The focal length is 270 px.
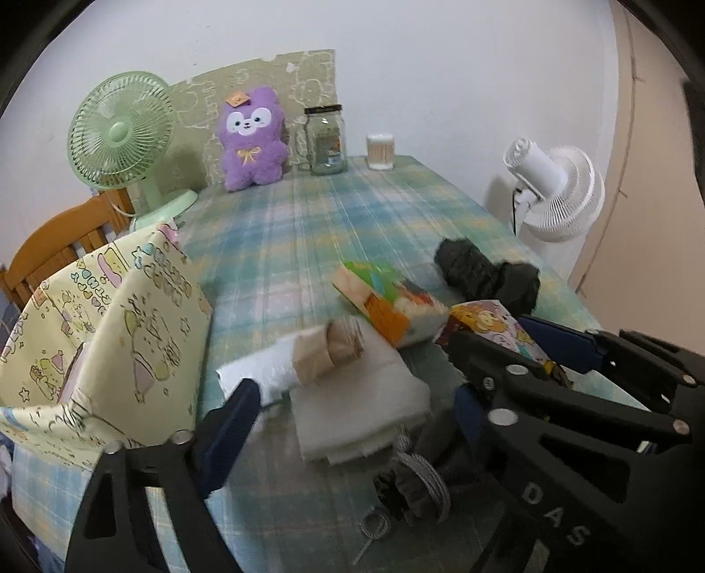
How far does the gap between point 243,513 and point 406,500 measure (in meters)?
0.093

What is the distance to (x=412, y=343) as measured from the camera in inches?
7.57

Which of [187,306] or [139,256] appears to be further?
[187,306]

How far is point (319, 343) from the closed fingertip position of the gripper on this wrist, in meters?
0.026

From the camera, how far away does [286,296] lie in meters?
0.236

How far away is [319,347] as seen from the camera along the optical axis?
0.452ft

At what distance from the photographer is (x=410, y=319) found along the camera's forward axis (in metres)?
0.161

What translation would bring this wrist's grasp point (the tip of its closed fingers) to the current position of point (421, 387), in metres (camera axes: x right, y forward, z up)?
(0.037, 0.012, -0.009)

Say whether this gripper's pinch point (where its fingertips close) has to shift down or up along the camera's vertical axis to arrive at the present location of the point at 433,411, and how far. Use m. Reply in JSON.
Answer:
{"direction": "down", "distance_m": 0.029}

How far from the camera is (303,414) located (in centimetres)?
14.0

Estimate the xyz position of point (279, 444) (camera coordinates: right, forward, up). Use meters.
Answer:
(-0.046, 0.144, -0.082)

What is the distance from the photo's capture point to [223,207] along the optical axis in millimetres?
413

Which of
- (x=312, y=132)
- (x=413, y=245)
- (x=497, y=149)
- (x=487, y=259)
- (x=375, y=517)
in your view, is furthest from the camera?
(x=497, y=149)

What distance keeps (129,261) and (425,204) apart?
36.6 centimetres

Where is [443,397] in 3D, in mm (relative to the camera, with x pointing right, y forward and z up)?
(57, 161, -57)

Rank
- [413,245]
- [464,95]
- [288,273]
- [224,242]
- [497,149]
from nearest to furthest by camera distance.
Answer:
[288,273] → [413,245] → [224,242] → [464,95] → [497,149]

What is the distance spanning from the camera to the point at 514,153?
490mm

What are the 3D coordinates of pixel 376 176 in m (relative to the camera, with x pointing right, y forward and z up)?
(0.039, 0.459, 0.244)

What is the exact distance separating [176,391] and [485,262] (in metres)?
0.248

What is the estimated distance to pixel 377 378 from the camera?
0.477 ft

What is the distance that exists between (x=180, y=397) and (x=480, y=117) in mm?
818

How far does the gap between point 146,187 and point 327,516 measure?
24.24 inches

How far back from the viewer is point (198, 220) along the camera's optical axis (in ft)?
1.276

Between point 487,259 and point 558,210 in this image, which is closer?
point 487,259

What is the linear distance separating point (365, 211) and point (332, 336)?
0.251m

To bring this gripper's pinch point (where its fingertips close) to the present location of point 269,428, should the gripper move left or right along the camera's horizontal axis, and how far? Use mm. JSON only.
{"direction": "left", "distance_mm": 53}
